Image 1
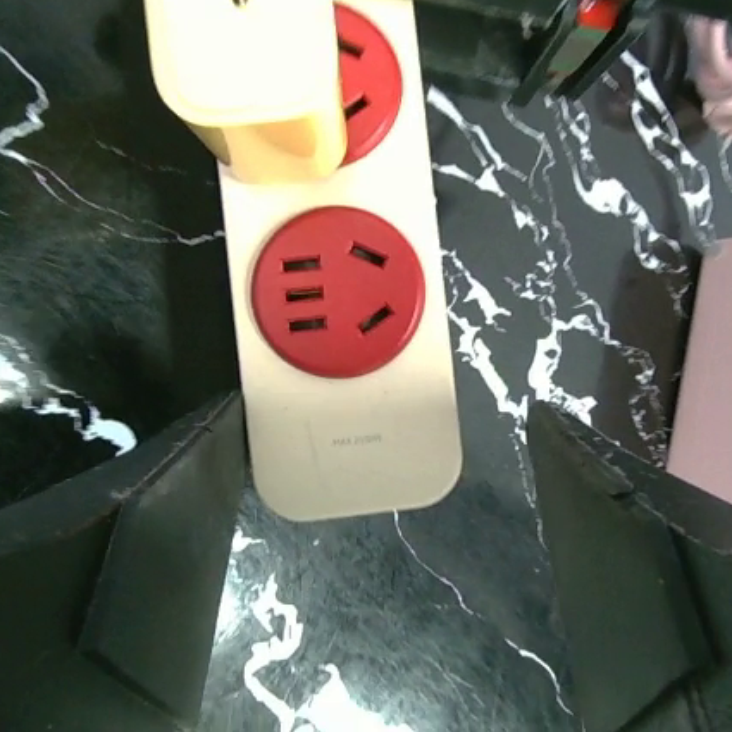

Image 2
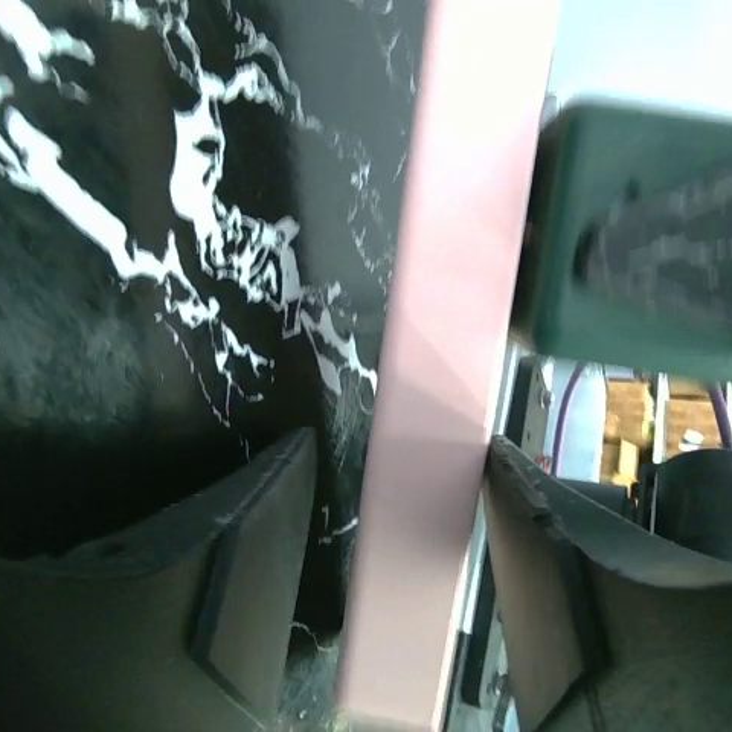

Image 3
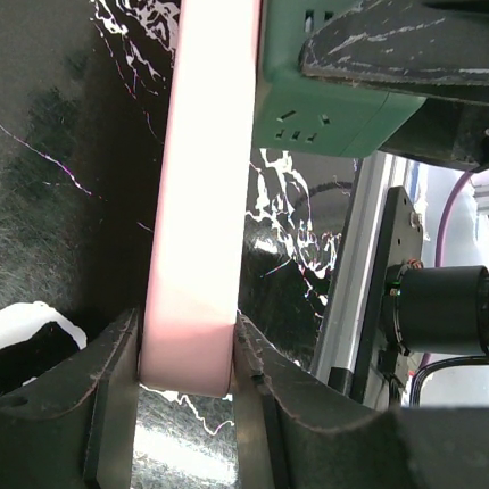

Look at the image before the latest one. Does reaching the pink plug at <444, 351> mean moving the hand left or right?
Going by the photo, right.
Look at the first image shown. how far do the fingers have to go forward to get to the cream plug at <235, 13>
24 mm along the approach axis.
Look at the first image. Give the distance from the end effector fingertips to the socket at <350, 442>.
Close to 11 mm.
